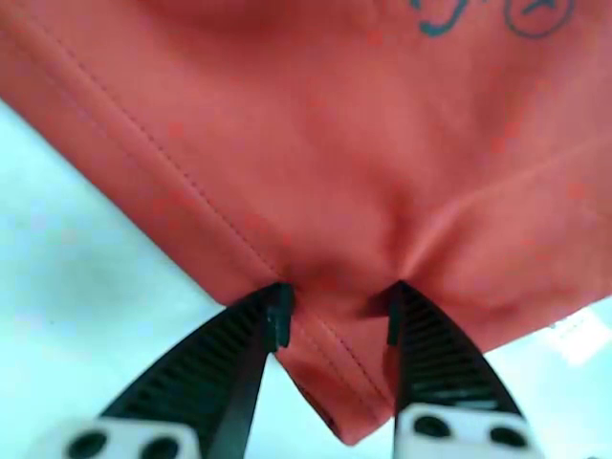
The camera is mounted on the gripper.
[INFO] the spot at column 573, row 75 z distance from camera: 12.2 cm.
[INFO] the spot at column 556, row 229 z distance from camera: 13.8 cm.
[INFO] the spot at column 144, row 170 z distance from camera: 12.1 cm.
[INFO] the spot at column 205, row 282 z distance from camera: 13.3 cm.
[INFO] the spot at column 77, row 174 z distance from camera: 11.9 cm.
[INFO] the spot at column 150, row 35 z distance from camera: 11.3 cm.
